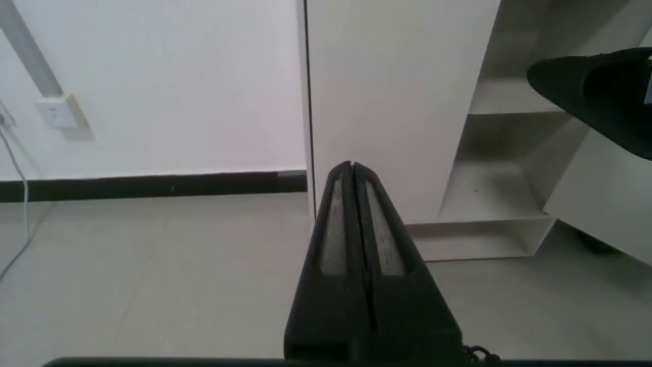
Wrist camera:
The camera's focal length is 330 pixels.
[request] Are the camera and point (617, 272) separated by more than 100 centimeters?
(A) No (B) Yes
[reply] (A) No
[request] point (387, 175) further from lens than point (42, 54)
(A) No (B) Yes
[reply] (A) No
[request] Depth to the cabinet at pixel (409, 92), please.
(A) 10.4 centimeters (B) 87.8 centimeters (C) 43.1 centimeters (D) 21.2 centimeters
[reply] (C) 43.1 centimeters
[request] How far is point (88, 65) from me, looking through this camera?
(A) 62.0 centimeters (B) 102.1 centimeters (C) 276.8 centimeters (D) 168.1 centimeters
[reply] (A) 62.0 centimeters
